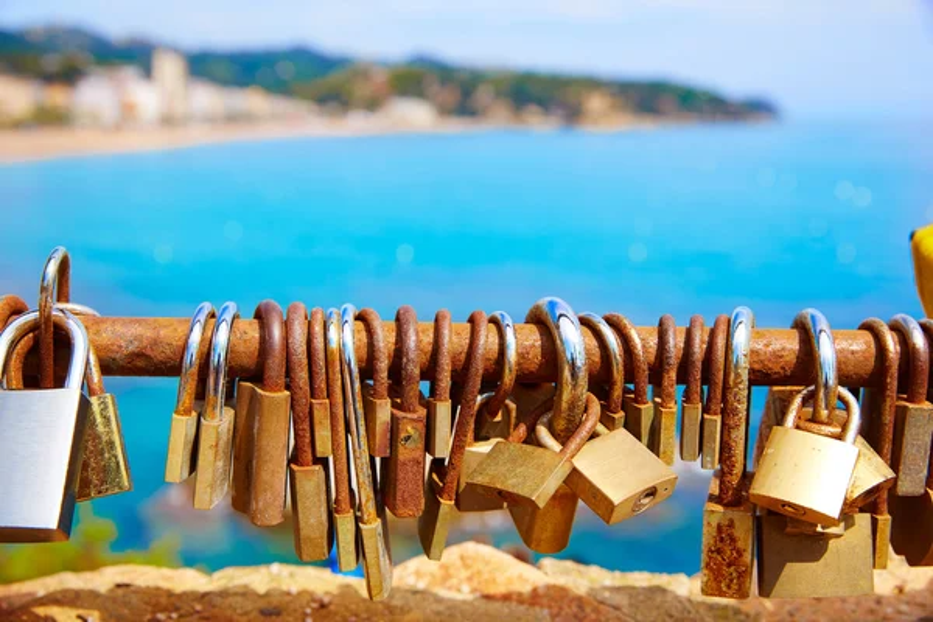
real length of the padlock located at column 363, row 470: 11.2 cm.
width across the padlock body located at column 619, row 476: 3.6 cm.
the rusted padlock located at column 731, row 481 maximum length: 11.2 cm.
